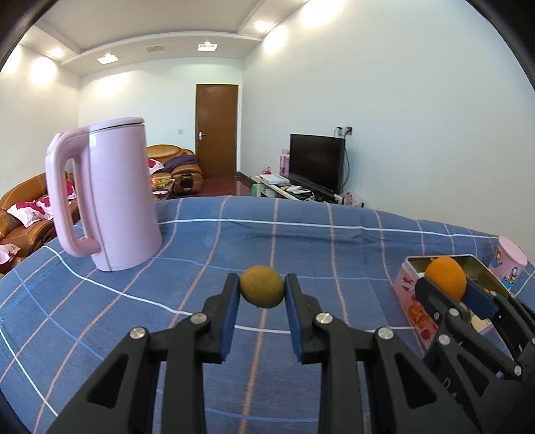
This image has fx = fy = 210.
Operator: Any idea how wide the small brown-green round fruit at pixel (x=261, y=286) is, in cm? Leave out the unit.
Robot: 2.5
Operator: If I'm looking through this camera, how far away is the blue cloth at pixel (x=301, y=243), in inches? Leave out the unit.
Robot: 11.9
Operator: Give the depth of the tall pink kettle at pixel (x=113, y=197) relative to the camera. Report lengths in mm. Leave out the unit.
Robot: 216
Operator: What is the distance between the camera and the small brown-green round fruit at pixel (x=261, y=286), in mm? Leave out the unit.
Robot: 107
